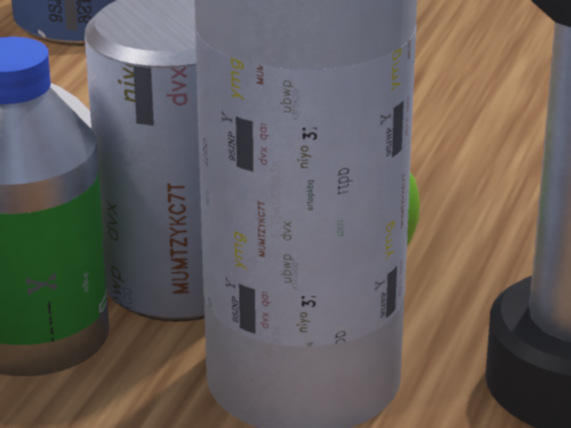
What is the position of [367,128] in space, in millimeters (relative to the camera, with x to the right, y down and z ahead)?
(27, -29, 549)

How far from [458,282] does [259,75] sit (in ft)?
0.641

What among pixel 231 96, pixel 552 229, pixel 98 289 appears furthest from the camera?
pixel 98 289

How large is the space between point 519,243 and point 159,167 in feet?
0.595

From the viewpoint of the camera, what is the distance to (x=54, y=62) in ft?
2.896

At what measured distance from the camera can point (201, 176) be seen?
58.6cm

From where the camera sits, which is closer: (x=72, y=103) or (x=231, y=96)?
(x=231, y=96)

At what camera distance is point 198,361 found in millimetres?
647

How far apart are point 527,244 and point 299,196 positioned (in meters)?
0.197

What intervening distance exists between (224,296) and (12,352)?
0.096 m

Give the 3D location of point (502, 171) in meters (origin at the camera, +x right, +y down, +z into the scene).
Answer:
(0.104, -0.020, 0.779)

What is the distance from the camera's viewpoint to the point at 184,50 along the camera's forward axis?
0.609m

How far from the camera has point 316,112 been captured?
0.539 metres

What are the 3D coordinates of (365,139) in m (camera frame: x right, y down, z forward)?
(0.027, -0.025, 0.550)

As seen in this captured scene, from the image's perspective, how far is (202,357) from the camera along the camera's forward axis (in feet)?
2.131

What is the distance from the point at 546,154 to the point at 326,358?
10.7cm

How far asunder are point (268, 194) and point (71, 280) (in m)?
0.107

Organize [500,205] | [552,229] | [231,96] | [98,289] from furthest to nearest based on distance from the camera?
[500,205]
[98,289]
[552,229]
[231,96]

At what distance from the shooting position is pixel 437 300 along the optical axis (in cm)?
68.4

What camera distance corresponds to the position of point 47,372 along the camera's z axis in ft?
2.098

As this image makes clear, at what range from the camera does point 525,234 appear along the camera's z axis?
72.9 centimetres

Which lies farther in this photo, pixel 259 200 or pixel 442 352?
pixel 442 352
